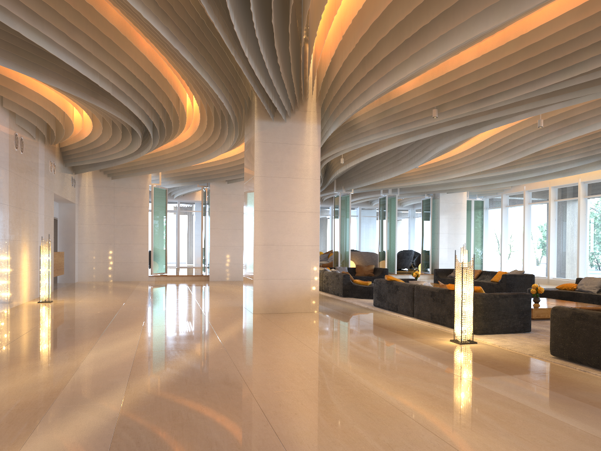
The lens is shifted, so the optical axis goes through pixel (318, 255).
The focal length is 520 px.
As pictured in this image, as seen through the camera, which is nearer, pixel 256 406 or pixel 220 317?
pixel 256 406

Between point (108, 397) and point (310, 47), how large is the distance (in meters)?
5.84

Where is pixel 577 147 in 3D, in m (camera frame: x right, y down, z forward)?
(6.26, -2.61, 12.59)

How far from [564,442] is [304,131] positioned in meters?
7.53

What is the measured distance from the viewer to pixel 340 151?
12262 millimetres

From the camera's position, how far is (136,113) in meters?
9.14

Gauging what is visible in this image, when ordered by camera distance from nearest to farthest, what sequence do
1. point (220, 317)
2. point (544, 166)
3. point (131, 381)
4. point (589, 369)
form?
point (131, 381) → point (589, 369) → point (220, 317) → point (544, 166)

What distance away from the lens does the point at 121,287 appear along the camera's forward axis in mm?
15351

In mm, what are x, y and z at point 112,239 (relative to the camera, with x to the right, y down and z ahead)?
(-7120, -562, 17977)

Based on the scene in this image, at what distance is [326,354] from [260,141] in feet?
16.1

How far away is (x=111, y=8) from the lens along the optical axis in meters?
6.36

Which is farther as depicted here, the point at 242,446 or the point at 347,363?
the point at 347,363

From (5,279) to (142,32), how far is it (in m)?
5.67

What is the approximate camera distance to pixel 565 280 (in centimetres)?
1790

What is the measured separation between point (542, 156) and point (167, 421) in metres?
13.0

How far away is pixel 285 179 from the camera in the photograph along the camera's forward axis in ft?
31.5

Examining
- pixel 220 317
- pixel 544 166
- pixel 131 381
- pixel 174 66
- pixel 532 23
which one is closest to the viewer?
pixel 131 381

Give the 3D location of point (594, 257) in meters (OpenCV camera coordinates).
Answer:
(8.98, 0.06, 16.96)

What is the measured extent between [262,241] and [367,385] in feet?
17.4

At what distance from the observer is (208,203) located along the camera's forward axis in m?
19.2

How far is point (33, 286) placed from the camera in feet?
38.2

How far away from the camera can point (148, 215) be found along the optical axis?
18305mm
